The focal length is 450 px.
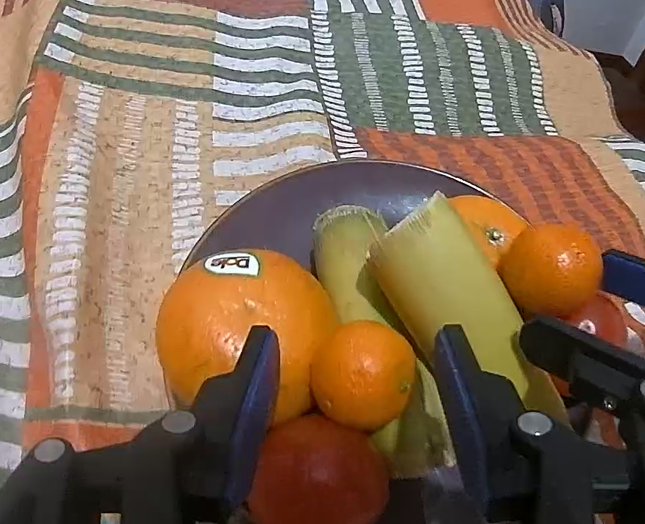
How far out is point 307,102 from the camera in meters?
0.279

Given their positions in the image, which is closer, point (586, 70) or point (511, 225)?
point (511, 225)

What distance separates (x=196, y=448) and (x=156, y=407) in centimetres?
10.3

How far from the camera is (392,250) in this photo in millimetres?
140

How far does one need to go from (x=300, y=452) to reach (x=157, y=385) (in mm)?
75

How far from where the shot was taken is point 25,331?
176 mm

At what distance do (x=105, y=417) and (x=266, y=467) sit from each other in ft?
0.232

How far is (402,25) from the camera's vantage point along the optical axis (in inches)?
13.16

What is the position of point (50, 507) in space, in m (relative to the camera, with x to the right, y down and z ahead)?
(-0.044, 0.040, 0.055)

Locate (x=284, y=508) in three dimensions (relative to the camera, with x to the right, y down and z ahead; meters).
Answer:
(-0.013, 0.074, 0.121)

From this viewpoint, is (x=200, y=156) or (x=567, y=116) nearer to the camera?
(x=200, y=156)

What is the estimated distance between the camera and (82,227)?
0.181m

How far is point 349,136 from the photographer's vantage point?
0.921 feet

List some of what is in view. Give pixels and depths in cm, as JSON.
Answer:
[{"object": "patchwork cloth", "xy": [138, 116], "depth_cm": 23.9}, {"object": "small mandarin", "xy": [364, 374], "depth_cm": 12.5}, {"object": "dark round plate", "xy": [284, 208], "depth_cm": 21.3}]

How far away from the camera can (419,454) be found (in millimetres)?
138

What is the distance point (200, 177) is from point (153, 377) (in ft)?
0.375

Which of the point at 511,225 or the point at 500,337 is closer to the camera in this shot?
the point at 500,337

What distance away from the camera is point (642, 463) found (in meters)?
0.061
